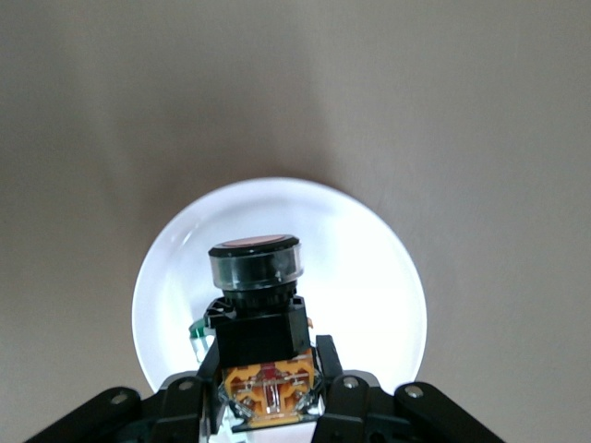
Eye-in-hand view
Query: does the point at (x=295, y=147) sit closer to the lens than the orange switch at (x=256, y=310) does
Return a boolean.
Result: false
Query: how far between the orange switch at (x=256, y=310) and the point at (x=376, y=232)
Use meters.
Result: 0.114 meters
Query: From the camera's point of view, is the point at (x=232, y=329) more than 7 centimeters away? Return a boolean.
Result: true
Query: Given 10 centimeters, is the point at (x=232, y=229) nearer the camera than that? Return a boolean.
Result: false
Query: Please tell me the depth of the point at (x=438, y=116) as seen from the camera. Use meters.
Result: 0.219 meters
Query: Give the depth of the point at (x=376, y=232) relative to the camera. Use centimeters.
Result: 21.9 centimeters
